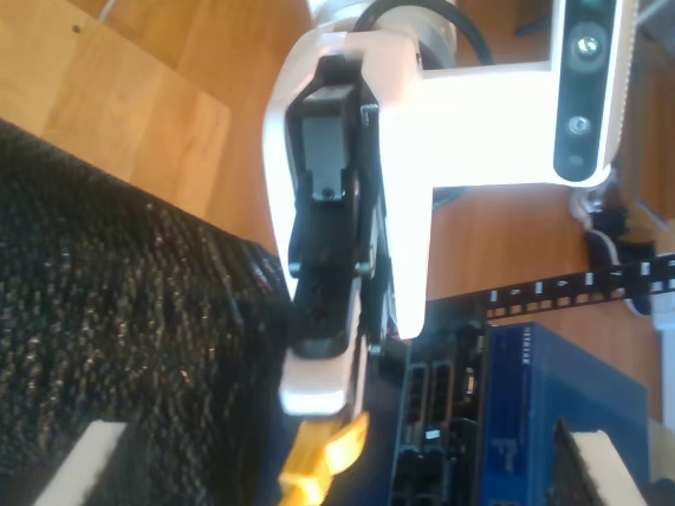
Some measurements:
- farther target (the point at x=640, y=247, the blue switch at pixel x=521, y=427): The point at x=640, y=247.
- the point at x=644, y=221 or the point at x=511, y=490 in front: The point at x=511, y=490.
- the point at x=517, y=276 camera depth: 2.6 meters.
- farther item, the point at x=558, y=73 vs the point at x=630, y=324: The point at x=630, y=324.
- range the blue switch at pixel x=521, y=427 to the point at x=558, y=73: 0.4 meters.
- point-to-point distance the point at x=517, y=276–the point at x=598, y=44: 2.5 meters.
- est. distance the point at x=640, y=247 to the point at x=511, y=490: 3.1 meters.
